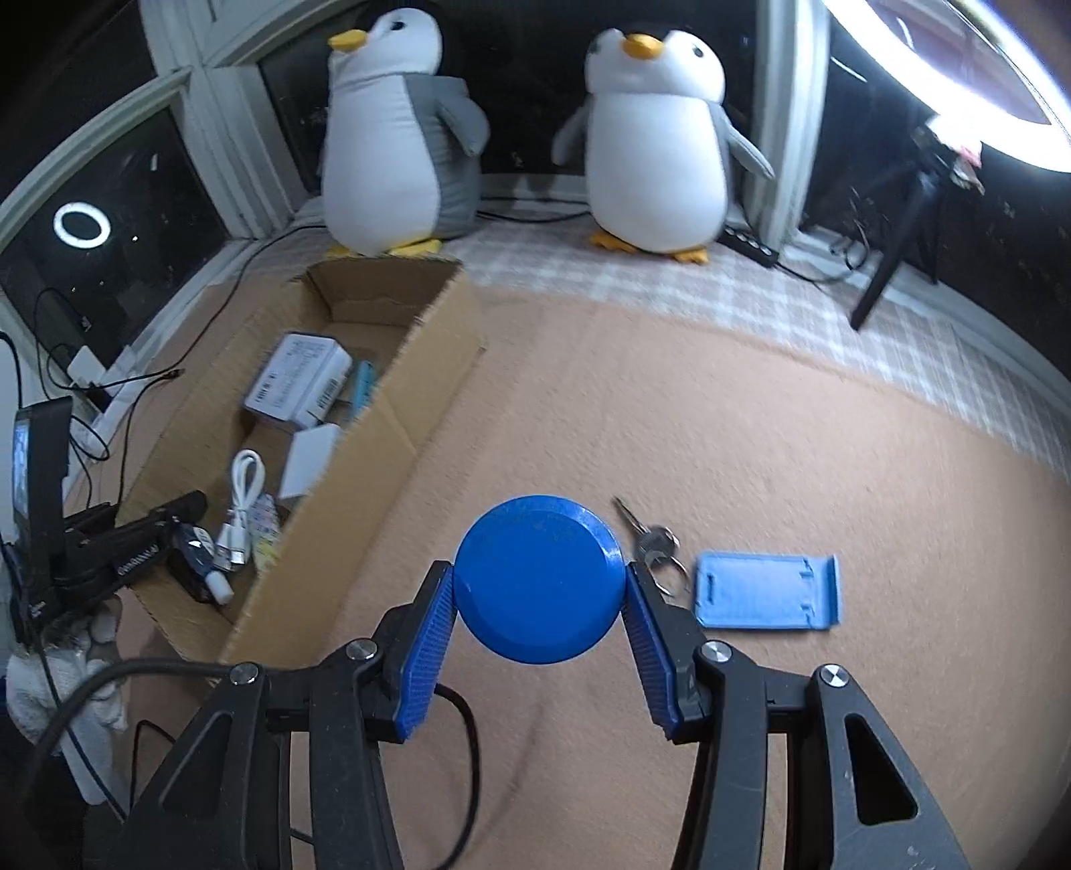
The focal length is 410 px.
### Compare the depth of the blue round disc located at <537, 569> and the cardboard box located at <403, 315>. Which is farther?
The cardboard box.

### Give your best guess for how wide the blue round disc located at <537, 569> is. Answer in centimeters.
Around 4.6 centimeters.

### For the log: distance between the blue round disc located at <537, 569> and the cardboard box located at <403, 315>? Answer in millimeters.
Around 247 millimeters.

